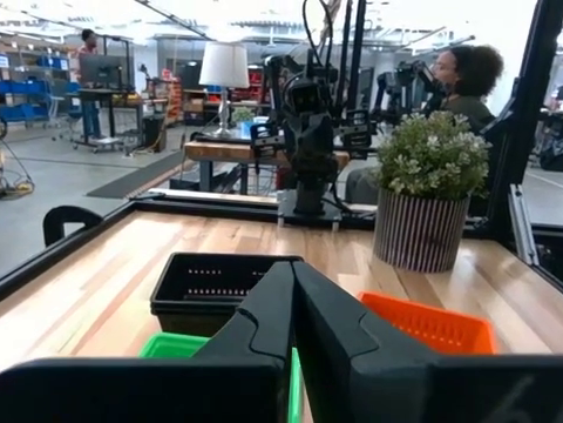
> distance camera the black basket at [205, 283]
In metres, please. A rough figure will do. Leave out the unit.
0.45
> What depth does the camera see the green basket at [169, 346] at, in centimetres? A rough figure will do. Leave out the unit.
31
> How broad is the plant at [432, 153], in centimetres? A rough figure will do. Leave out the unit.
15
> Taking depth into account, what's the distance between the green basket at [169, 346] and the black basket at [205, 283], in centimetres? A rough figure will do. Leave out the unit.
14
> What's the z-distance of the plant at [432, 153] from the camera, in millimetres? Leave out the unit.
535
